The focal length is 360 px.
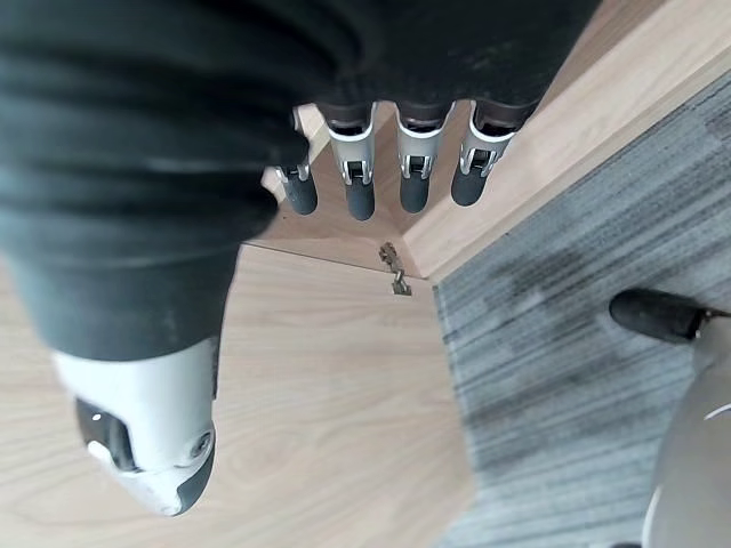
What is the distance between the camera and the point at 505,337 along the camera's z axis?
66.0 cm

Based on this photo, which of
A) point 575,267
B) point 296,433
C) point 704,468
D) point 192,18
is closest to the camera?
point 192,18

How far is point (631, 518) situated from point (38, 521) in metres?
0.713

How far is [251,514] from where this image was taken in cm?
34.9

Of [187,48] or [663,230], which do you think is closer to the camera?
[187,48]

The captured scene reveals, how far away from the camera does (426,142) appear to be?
0.142 meters

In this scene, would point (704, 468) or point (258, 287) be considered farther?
point (258, 287)

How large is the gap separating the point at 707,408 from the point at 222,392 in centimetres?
38.1

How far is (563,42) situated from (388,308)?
0.543 metres

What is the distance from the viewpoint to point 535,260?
0.634m

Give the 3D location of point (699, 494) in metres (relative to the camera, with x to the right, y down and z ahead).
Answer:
(0.186, 0.107, 0.184)

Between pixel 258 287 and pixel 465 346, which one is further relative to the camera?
pixel 465 346

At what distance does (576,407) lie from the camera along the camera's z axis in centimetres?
57.9

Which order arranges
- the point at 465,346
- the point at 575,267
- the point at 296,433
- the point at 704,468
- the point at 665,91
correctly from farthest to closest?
1. the point at 465,346
2. the point at 575,267
3. the point at 665,91
4. the point at 296,433
5. the point at 704,468

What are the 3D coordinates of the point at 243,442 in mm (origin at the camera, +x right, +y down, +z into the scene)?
(-104, 151, 362)

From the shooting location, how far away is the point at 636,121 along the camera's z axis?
0.506 metres

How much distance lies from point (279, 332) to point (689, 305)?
0.562m

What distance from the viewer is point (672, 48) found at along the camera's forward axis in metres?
0.473

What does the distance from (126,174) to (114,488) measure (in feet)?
1.075

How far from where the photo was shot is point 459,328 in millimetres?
719

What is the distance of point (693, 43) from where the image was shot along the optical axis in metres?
0.458

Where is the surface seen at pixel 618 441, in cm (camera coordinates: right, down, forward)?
(40.9, 22.6, 54.1)

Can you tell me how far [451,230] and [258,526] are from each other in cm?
55.7
